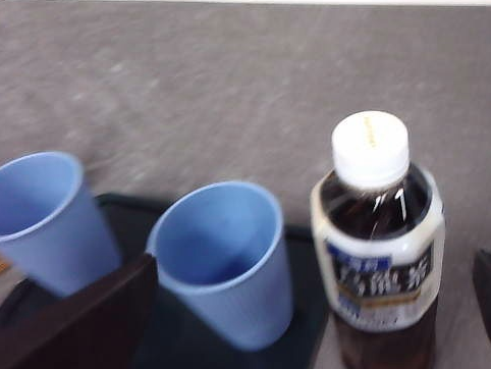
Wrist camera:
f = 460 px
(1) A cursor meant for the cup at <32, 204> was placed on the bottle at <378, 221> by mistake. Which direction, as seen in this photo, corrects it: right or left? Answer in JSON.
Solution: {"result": "left"}
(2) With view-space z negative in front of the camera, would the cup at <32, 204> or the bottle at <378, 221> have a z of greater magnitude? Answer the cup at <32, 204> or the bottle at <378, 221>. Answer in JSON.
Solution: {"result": "the cup"}
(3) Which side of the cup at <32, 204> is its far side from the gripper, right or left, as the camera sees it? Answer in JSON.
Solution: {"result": "left"}
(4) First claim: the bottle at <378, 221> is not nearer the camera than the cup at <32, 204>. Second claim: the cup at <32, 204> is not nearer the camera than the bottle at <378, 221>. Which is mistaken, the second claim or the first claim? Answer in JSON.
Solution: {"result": "the first claim"}
